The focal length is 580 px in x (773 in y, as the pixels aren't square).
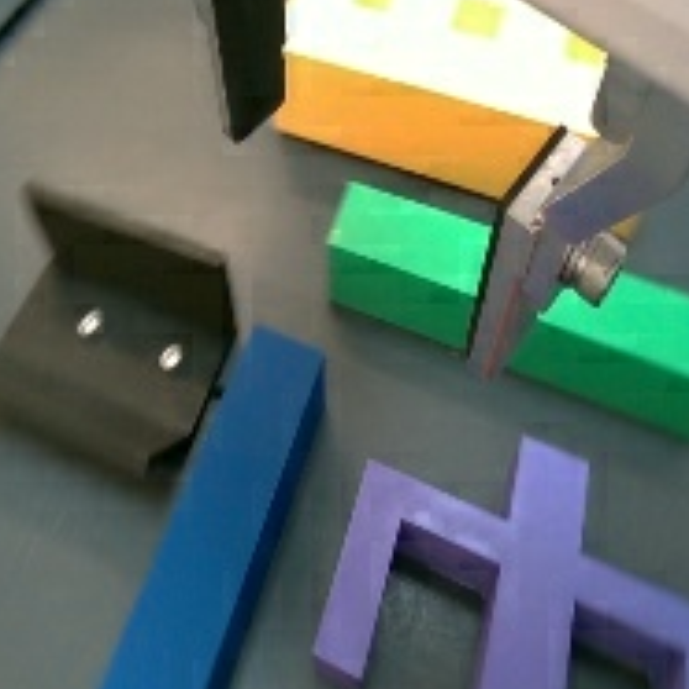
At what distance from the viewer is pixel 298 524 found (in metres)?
0.28

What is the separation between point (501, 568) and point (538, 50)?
0.775 ft

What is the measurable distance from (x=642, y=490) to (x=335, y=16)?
269mm

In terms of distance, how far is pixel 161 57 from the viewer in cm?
42.7

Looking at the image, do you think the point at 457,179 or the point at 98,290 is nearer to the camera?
the point at 98,290

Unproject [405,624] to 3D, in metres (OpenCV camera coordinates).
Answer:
(0.027, 0.093, 0.258)

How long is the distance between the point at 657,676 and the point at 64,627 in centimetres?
25.6

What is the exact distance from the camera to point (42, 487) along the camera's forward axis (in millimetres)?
282

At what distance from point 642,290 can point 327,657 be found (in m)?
0.20

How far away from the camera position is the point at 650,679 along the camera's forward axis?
24.9 cm

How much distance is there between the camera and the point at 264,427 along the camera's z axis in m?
0.26

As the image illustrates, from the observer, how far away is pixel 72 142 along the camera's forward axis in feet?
1.27

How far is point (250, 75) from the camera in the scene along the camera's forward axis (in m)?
0.15

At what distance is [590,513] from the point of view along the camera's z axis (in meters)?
0.28

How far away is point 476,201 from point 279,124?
135 millimetres

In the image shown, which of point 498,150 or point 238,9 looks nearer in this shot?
point 238,9

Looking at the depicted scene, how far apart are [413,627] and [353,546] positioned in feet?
0.14

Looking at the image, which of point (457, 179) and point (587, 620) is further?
point (457, 179)

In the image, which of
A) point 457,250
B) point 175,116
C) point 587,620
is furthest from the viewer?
point 175,116

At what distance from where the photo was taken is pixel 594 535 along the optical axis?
27.7 centimetres

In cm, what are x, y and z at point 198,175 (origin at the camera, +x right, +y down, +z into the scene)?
(-9.6, -8.3, 37.4)

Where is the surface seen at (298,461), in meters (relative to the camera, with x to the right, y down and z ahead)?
(-0.022, 0.041, 0.273)

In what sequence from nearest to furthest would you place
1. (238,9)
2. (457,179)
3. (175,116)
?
(238,9) < (457,179) < (175,116)
